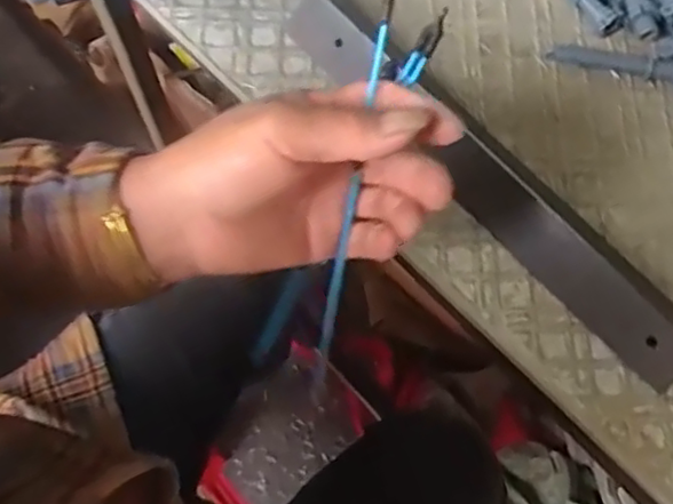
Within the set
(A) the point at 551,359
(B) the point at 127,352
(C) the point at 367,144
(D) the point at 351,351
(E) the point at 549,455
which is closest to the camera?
(C) the point at 367,144

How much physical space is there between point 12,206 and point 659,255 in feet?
1.164

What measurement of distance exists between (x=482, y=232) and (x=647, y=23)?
0.185 m

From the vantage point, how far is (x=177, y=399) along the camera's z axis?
0.549 meters

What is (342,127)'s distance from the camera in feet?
0.930

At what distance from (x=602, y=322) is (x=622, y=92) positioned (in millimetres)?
162

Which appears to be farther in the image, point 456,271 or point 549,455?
point 549,455

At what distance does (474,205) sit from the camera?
0.426 m

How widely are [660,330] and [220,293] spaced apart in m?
0.323

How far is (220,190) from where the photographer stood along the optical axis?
11.48 inches

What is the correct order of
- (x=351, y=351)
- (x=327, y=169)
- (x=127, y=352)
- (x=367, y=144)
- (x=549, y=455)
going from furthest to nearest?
(x=351, y=351), (x=549, y=455), (x=127, y=352), (x=327, y=169), (x=367, y=144)

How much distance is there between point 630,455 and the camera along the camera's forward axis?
0.383 m

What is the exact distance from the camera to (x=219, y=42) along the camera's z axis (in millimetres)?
458

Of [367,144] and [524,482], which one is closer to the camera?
[367,144]

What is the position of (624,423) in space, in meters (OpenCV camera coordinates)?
(0.159, 0.095, 0.389)

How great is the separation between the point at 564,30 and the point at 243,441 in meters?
0.807

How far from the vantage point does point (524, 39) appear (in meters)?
0.466

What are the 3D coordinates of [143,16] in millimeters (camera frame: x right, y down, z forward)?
(-300, -367, 1110)

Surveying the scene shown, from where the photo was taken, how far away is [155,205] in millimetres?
298

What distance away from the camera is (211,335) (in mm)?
558

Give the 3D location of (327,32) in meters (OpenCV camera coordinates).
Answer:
(-0.005, -0.139, 0.448)

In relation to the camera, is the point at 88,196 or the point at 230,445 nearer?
the point at 88,196

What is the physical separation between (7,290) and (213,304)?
0.721 ft
